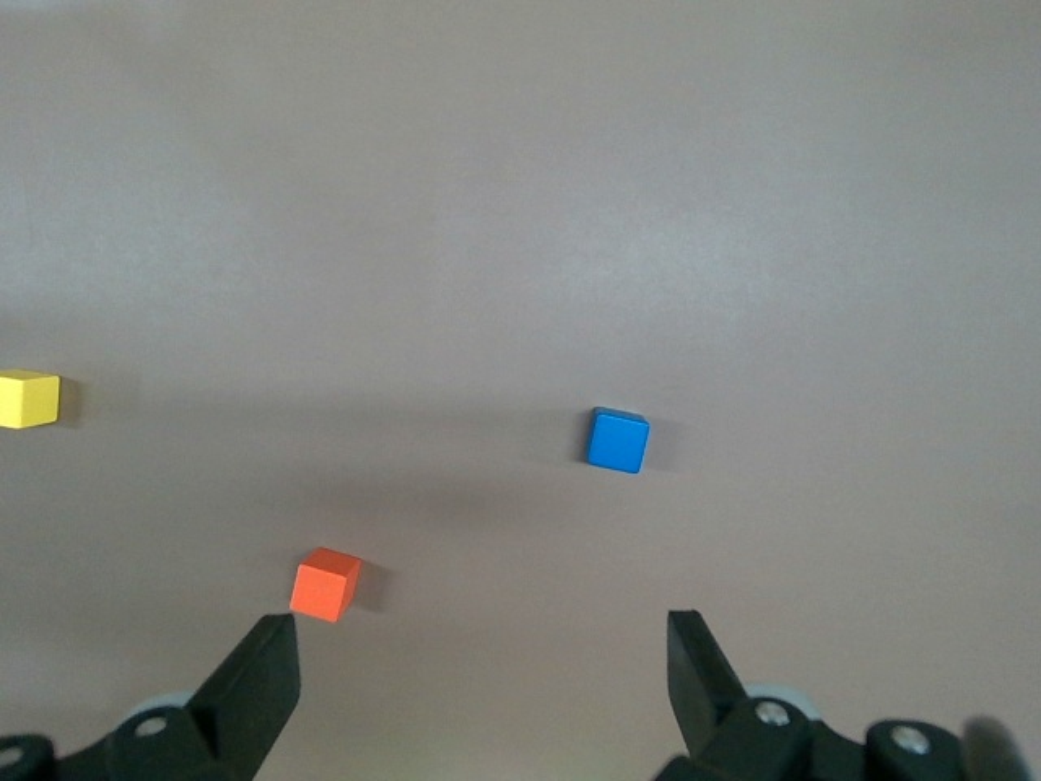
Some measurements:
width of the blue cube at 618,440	5.4 centimetres
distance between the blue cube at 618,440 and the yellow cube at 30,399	58.5 centimetres
